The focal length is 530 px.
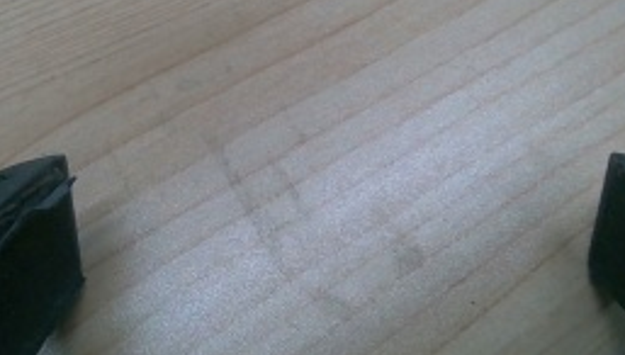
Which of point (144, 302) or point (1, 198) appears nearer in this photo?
point (1, 198)

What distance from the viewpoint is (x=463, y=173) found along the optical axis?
10.8cm

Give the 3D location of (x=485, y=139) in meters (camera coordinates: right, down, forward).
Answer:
(0.035, -0.008, 0.111)

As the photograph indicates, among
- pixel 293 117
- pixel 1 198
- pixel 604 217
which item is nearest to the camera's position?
pixel 1 198

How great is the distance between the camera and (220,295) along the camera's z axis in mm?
96

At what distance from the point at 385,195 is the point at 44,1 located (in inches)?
3.59

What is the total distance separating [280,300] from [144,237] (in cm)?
2.8

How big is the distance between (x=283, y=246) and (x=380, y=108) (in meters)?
0.04

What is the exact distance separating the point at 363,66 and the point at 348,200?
0.03 m

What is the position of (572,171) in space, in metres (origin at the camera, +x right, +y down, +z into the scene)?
(0.052, -0.001, 0.109)

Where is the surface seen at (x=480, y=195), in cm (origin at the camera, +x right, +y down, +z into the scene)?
(3.3, 0.3, 10.6)

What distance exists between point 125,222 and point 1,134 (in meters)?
0.03

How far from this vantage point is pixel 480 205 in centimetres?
10.5

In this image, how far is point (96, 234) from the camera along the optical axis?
9.9 centimetres

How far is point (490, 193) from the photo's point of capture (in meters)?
0.11

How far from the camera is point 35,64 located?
112 mm

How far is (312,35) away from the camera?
0.12 m

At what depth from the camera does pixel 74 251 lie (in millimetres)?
81

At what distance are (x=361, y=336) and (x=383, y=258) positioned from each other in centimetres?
1.5

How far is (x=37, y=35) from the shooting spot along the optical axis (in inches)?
4.53

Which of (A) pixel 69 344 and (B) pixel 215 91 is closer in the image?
(A) pixel 69 344

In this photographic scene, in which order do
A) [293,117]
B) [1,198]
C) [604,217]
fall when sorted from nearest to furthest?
1. [1,198]
2. [604,217]
3. [293,117]
